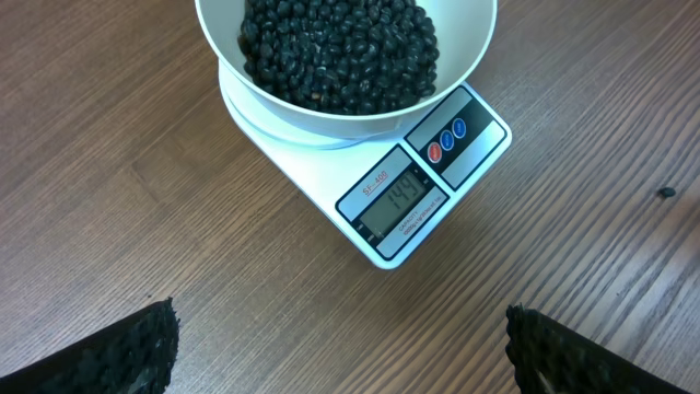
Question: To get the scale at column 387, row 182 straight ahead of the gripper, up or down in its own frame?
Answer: Down

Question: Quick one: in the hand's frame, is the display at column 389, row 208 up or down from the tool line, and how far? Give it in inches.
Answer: 1.8 inches down

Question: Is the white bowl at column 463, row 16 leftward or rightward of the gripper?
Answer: Right

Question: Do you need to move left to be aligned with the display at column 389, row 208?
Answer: No

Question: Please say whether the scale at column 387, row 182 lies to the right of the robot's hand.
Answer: Yes

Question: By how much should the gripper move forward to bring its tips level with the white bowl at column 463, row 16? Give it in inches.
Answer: 7.3 inches

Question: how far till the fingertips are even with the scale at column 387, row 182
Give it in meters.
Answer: 0.164 meters

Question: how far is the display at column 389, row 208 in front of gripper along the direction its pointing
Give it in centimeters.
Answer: 15.4 centimeters

